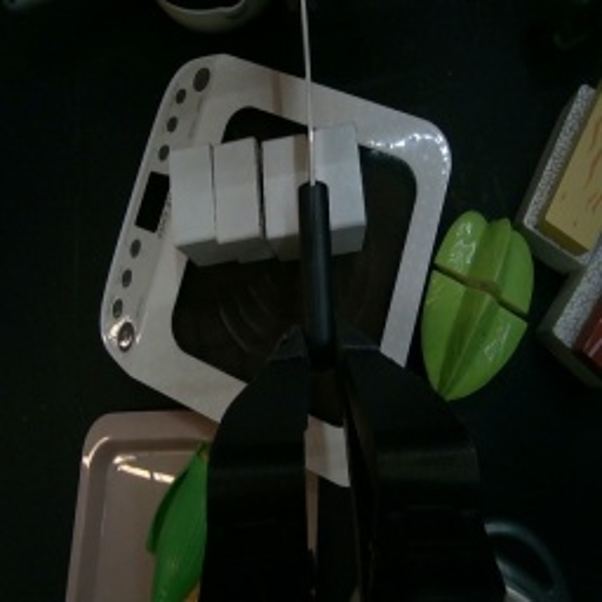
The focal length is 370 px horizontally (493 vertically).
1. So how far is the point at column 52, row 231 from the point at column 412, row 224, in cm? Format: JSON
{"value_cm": 25.5}
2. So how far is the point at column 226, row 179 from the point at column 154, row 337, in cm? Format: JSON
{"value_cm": 9.1}
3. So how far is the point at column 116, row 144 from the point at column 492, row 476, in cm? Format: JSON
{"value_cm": 30.0}
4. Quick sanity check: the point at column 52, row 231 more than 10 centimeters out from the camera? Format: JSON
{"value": true}
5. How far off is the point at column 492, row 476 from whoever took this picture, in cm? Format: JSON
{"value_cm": 20.7}
